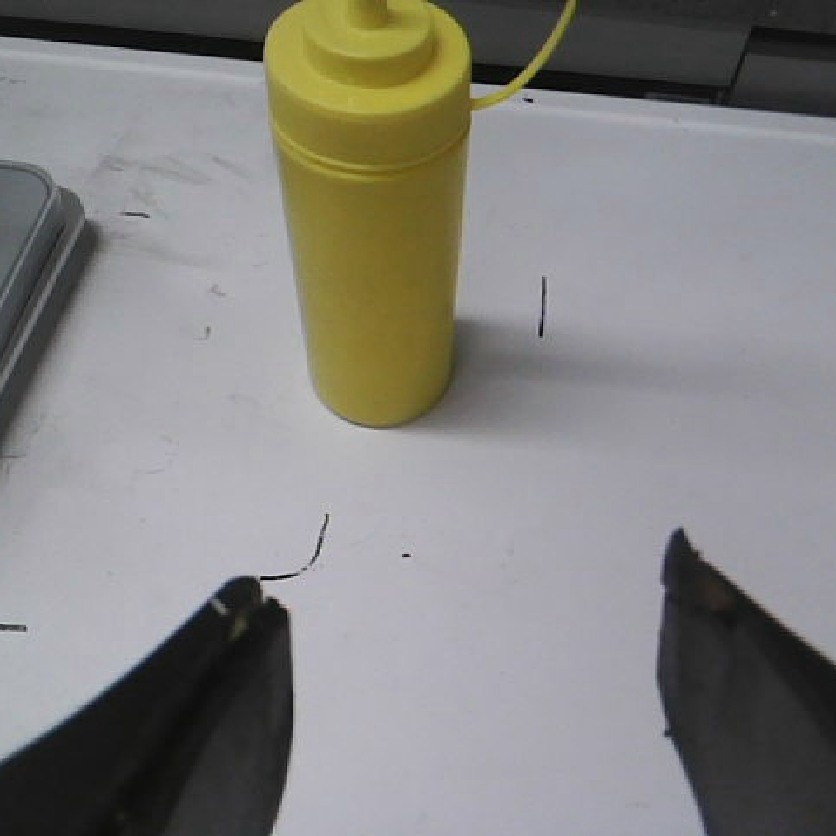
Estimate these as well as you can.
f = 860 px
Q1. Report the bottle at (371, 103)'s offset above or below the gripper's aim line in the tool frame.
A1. up: 64 mm

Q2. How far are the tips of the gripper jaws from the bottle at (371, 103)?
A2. 167 mm

